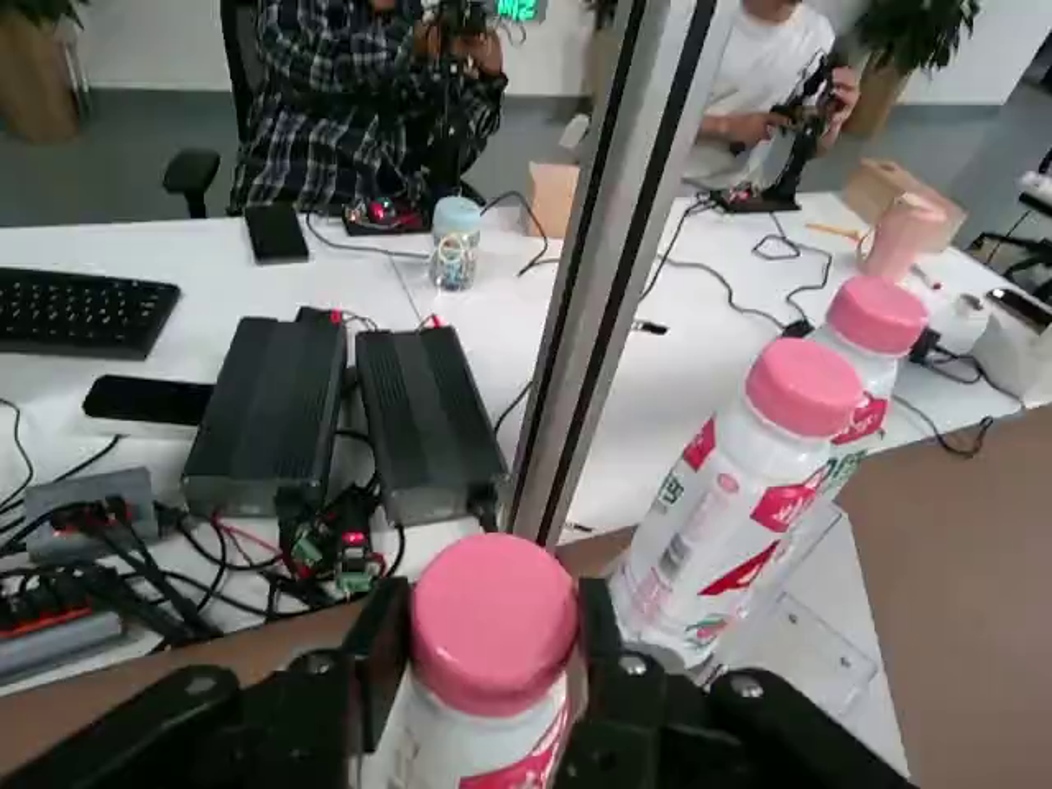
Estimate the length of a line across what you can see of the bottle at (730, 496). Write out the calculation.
Physical size ≈ 5.3 cm
Opposite edges: (678, 462), (785, 532)
Apparent size = √((785 − 678)² + (532 − 462)²) = 128 px
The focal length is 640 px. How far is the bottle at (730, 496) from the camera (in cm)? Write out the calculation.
Distance = focal length × physical size ÷ apparent size = 640 × 5.3 ÷ 128 = 26.5 cm
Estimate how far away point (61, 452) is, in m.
0.629
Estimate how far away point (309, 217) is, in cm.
105.4
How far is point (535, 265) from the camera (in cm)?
105.3
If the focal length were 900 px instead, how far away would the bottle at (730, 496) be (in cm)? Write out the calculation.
Distance = focal length × physical size ÷ apparent size = 900 × 5.3 ÷ 128 = 37.3 cm
